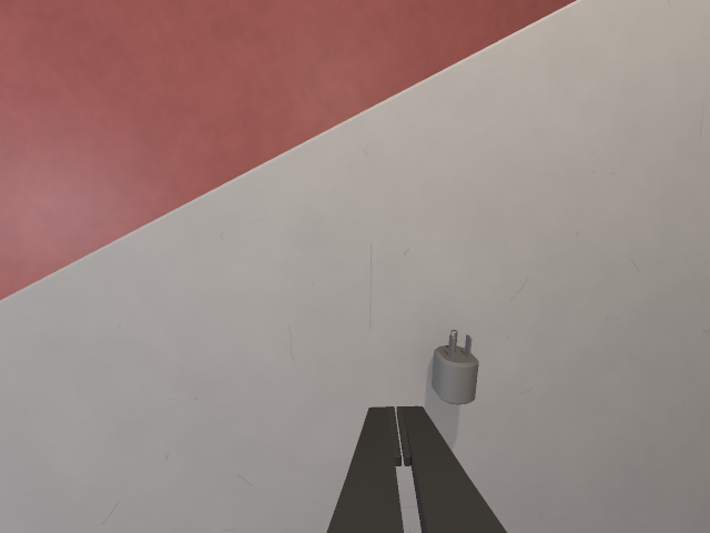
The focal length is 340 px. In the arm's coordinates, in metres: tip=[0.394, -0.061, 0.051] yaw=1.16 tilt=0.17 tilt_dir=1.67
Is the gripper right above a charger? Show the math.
Charger: at (455, 371)
Spot straight below the gripper: (352, 306)
Error right in the image ~ 0.066 m
Error up in the image ~ -0.042 m
Image right, in the arm's axes = (cos(yaw), sin(yaw)) = (cos(1.16), sin(1.16)) = (0.399, 0.917)
Image up, in the arm's axes = (-sin(yaw), cos(yaw)) = (-0.917, 0.399)
Move = error right * image right + error up * image up = 0.066 * (0.399, 0.917) + (-0.042) * (-0.917, 0.399) = (0.065, 0.044) m
Goal = tip + move = (0.394, -0.061) + (0.065, 0.044) = (0.459, -0.017) m
Distance to move = sqrt(0.065**2 + 0.044**2) = 0.078 m
Lined up (within 0.02 m)? 0.078 >= 0.02, so no
